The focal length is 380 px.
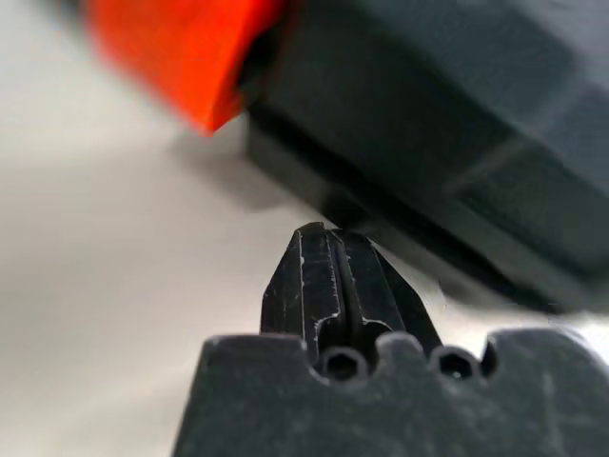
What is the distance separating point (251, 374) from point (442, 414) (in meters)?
0.03

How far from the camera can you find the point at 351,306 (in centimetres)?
6.6

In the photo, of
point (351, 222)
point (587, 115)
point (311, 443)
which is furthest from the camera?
point (351, 222)

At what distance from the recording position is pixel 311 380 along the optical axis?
0.168 ft

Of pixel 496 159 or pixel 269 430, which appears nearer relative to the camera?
pixel 269 430

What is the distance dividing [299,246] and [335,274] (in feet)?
0.04

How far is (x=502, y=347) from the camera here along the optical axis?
2.22 inches

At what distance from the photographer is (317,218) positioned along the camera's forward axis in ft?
0.34

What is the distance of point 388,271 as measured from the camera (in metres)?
0.07

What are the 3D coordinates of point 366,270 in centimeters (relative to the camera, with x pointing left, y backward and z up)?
(-1.3, -7.2, -0.9)

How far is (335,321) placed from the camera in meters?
0.06

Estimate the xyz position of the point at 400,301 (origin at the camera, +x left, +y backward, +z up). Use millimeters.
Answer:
(-18, -67, -13)

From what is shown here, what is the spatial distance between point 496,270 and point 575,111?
3.3 centimetres

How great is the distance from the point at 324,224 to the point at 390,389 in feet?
0.18

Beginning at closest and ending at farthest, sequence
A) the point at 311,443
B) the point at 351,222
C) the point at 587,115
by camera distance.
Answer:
the point at 311,443
the point at 587,115
the point at 351,222

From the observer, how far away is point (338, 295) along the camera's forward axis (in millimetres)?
66

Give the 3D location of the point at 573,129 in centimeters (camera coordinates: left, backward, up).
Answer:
(-5.0, -6.8, 1.7)

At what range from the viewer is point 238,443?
0.04 meters

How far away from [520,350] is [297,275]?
38mm

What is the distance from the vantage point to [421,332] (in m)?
0.06

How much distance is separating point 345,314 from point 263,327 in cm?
1.4

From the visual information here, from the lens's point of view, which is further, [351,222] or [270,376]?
[351,222]
